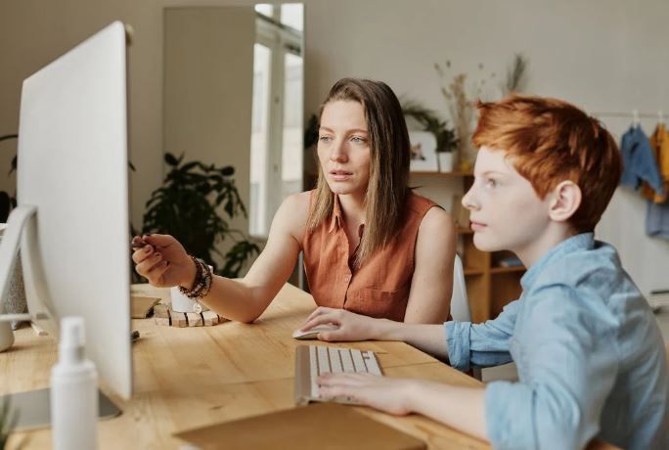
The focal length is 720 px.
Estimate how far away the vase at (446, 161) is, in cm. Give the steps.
Edges: (446, 151), (446, 173)
Real size ≈ 13.3 cm
Size in the image = 173 - 151 = 22 px
Depth = focal length · real size / size in the image = 720 · 13.3 / 22 = 435.3 cm
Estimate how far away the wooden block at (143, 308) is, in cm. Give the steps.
Edges: (130, 299), (160, 299)
Real size ≈ 7.2 cm
Size in the image = 160 - 130 = 30 px
Depth = focal length · real size / size in the image = 720 · 7.2 / 30 = 172.8 cm
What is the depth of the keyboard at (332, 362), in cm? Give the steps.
Edges: (294, 374), (382, 374)
Real size ≈ 15.0 cm
Size in the image = 382 - 294 = 88 px
Depth = focal length · real size / size in the image = 720 · 15.0 / 88 = 122.7 cm
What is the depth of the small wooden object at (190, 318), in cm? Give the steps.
Edges: (153, 309), (228, 321)
Real size ≈ 17.0 cm
Size in the image = √((228 - 153)² + (321 - 309)²) = 76 px
Depth = focal length · real size / size in the image = 720 · 17.0 / 76 = 161.1 cm
